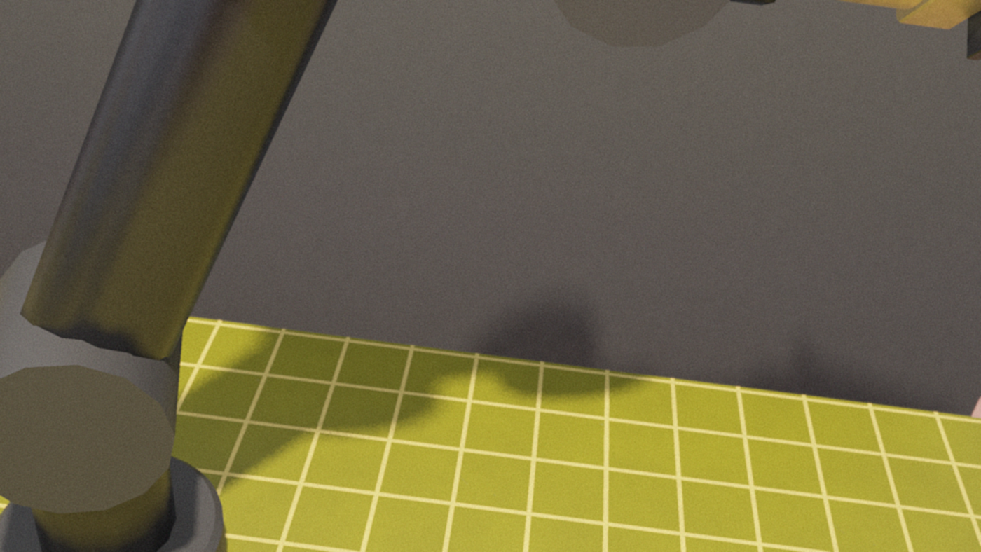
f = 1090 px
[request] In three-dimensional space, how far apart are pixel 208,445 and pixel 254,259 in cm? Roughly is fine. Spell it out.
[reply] thirty-two centimetres
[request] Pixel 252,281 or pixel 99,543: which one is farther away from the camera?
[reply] pixel 252,281
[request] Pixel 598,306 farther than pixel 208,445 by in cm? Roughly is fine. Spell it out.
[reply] twenty-nine centimetres
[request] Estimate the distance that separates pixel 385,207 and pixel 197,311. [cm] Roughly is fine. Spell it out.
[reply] twenty-two centimetres
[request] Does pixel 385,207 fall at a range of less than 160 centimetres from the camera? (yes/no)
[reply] yes
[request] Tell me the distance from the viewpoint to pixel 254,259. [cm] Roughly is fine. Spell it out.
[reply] ninety-six centimetres
